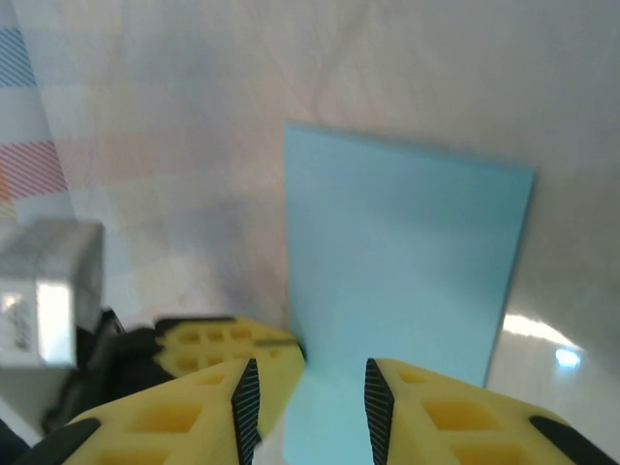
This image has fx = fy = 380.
How far does the spot at pixel (462, 35) lie from the point of view of this shot?
91 millimeters
Does the paper located at (407, 252) sit beyond the 90 millimeters mark from the camera? (yes/no)
Yes
Please report the distance between the lens and the spot at pixel (145, 46).
234 millimeters
In this image, is the spot at pixel (598, 130) over 100 millimeters away from the camera? (yes/no)
No
Can you tell how far the spot at pixel (389, 209) is from the camera?
123 millimeters
